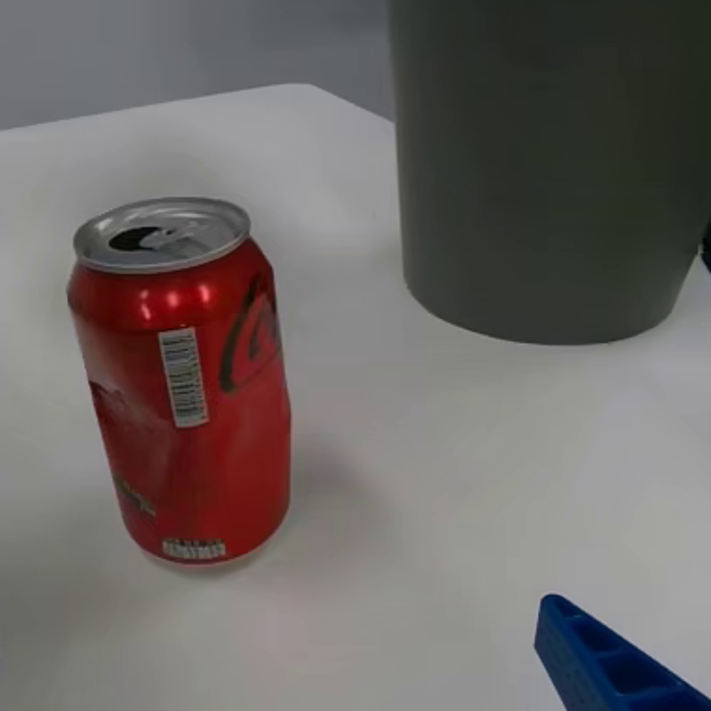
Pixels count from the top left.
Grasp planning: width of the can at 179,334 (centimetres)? Something like 6.5 cm.
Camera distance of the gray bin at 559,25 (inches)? I'd estimate 12.1 in.
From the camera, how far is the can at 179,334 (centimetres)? It's 22.2 cm away.
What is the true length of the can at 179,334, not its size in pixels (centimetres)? It's 13.3 cm long.
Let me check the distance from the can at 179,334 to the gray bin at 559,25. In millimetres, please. Straight line: 222 mm.
